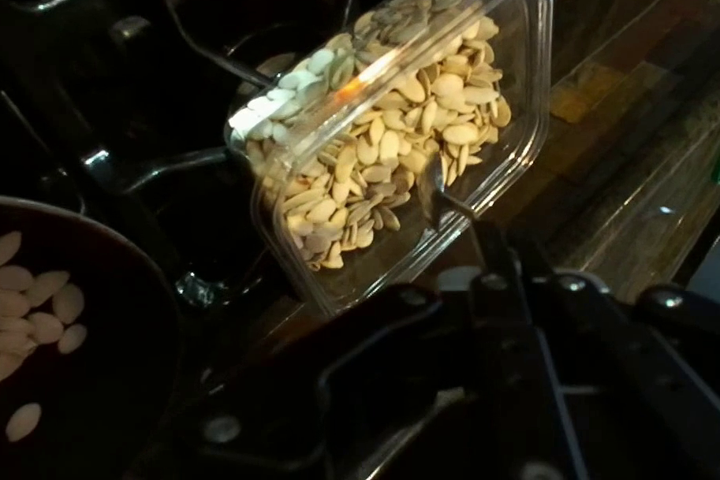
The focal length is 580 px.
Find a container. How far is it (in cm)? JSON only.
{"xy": [343, 110], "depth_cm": 25.8}
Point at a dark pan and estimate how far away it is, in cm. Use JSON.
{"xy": [101, 388], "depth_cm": 27.9}
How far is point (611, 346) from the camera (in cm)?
9.7
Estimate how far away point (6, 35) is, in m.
0.219
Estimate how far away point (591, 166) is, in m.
0.554
